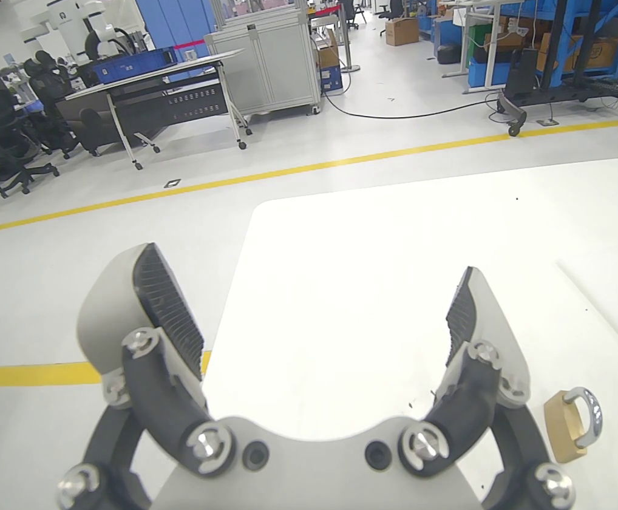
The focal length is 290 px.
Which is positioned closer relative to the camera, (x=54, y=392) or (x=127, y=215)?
(x=54, y=392)

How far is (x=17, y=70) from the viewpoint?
3081 millimetres

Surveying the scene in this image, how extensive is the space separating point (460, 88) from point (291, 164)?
2.059 meters

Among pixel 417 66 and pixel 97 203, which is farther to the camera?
pixel 417 66

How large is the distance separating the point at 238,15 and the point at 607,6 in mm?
3171

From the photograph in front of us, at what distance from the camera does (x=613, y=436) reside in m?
0.194

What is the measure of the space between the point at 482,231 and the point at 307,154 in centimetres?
216.4

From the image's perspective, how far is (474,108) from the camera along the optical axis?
94.65 inches

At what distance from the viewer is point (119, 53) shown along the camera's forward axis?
3.045m

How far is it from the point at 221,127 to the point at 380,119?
1733mm

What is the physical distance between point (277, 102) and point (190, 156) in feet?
3.415

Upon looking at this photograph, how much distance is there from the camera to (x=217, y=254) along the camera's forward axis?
1660 mm

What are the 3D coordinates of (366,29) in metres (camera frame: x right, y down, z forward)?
(1.323, -5.245, 6.488)

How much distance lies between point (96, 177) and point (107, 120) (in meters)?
0.708

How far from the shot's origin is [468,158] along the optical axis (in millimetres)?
1874

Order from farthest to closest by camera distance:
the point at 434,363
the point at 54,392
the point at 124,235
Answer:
the point at 124,235
the point at 54,392
the point at 434,363

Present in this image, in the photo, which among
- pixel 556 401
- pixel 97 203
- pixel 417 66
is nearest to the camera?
pixel 556 401

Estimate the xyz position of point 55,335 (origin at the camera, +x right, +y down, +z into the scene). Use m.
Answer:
(-1.275, 0.404, 1.447)

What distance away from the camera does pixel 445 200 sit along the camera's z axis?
0.423m

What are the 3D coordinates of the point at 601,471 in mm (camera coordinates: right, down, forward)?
(216, 161, 182)

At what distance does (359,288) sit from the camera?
345 mm

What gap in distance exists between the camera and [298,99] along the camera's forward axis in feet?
9.748

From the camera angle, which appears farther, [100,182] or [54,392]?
[100,182]
